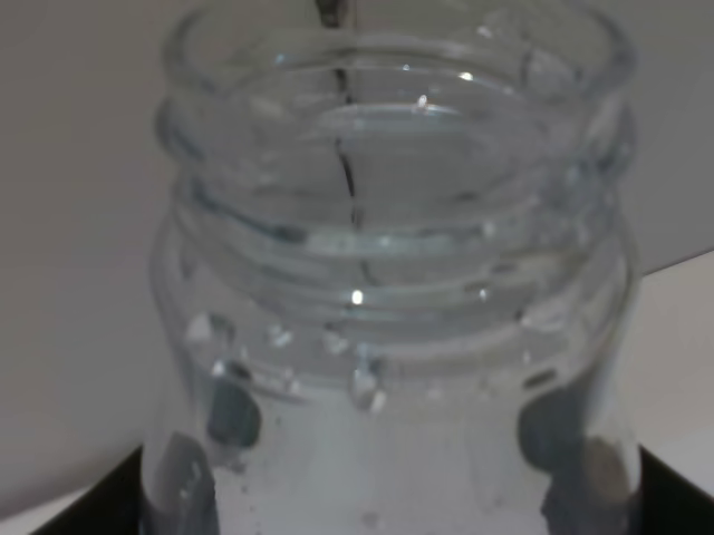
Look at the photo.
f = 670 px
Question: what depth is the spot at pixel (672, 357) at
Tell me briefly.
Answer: About 13 inches.

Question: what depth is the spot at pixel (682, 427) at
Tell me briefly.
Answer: About 11 inches.

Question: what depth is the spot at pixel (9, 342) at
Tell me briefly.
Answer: About 11 inches.

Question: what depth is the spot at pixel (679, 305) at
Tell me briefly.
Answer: About 14 inches.

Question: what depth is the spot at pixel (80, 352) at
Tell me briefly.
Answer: About 12 inches.

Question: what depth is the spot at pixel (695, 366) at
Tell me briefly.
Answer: About 13 inches.

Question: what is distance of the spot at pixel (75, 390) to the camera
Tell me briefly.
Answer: Looks like 12 inches.

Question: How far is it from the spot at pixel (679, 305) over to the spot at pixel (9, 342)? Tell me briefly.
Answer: About 13 inches, straight-line.

